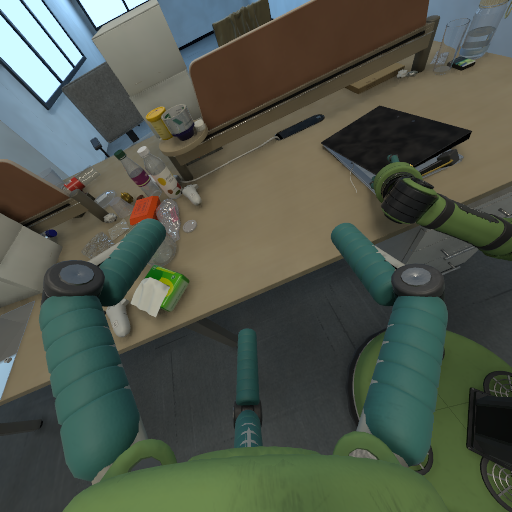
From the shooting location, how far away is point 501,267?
3.440 ft

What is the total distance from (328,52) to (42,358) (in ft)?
4.22

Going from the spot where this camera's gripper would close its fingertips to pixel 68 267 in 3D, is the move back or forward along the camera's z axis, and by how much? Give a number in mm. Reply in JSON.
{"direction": "back", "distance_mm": 67}

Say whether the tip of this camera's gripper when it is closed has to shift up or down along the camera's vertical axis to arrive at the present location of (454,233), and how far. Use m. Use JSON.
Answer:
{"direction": "up", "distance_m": 0.049}

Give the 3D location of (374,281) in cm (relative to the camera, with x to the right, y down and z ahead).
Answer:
(4.3, 0.9, 7.8)

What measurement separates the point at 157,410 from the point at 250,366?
4.547 feet

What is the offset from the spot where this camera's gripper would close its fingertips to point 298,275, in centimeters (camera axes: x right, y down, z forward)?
(11.2, 3.9, 40.8)

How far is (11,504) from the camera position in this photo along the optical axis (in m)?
1.12

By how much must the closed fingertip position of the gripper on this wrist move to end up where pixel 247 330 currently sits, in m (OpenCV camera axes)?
(-0.002, 0.044, 0.026)

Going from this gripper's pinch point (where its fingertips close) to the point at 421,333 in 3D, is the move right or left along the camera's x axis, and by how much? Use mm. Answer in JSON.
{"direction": "right", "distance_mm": 49}

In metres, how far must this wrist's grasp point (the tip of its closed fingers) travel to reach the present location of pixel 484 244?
0.46

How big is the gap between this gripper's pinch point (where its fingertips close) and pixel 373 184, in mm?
490

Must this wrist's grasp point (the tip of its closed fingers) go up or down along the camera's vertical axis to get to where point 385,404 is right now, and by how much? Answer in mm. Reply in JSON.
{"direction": "down", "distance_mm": 25}

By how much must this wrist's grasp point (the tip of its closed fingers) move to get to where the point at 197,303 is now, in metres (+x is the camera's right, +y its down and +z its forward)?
(-0.152, 0.116, 0.434)

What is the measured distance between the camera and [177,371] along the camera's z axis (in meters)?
1.23

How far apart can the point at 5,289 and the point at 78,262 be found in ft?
3.39

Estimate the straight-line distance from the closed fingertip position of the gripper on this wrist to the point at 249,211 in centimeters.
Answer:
57.9

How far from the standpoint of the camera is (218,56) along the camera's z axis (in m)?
0.61

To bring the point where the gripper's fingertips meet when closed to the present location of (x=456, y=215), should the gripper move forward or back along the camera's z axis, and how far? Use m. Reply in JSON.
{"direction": "forward", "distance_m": 0.216}

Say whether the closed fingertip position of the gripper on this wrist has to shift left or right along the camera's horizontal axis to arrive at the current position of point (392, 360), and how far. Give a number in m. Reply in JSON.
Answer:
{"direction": "right", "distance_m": 0.041}
